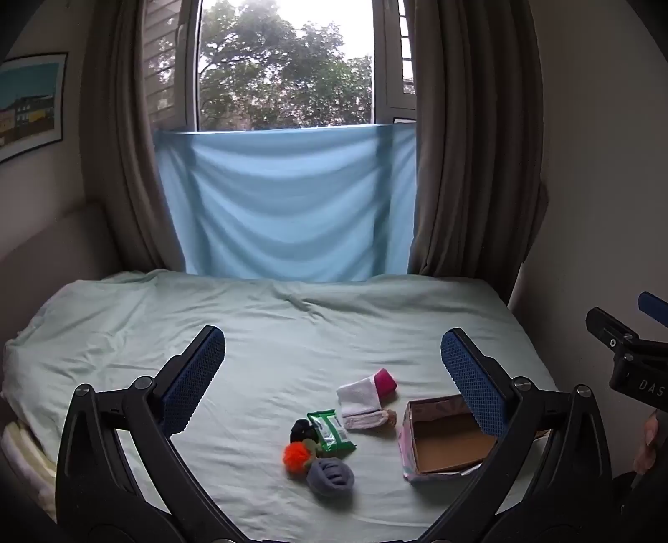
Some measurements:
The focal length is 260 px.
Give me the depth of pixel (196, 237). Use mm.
1159
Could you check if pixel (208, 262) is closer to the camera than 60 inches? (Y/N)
Y
